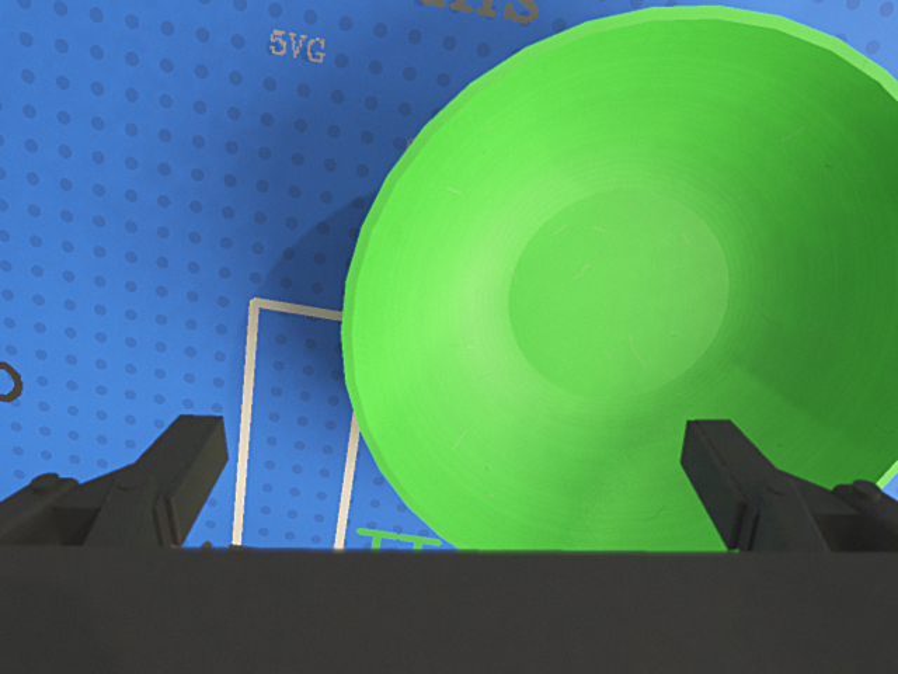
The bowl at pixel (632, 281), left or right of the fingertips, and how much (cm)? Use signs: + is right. 6.3
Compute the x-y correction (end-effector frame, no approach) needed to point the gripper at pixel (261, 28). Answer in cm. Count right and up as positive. [-6.1, 8.4]
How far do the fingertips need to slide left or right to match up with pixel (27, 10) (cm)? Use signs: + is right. -13.4
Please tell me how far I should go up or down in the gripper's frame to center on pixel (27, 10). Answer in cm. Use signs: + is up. 8.9
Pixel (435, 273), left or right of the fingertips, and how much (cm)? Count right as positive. -0.6
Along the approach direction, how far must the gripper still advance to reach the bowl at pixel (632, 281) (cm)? 10.2
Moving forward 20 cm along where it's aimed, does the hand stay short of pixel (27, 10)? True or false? False
